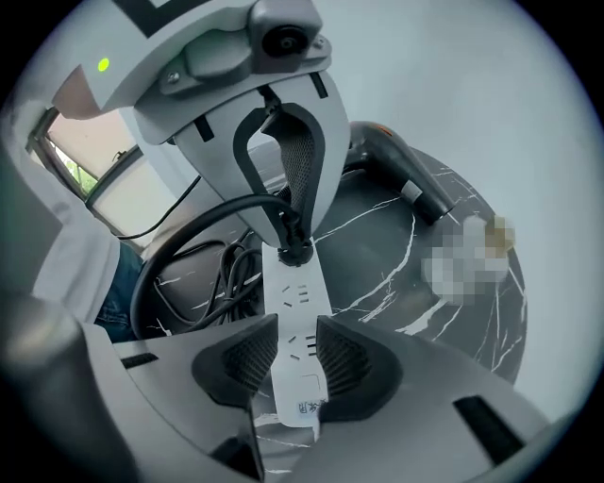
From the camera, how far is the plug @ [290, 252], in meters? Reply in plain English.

The camera is separated from the plug @ [290, 252] by 0.133 meters.

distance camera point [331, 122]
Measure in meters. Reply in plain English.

The depth of point [331, 122] is 0.086 meters.

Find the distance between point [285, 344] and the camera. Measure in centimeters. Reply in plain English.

The estimated depth of point [285, 344] from the camera is 10.2 centimeters.

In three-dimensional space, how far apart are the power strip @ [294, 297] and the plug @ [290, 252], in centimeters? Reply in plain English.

A straight line from the power strip @ [294, 297] to the plug @ [290, 252] would be 4.2 centimeters long.

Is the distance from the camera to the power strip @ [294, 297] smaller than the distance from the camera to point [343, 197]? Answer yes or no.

Yes

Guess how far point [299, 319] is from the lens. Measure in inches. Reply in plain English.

The distance between the lens and point [299, 319] is 4.3 inches.

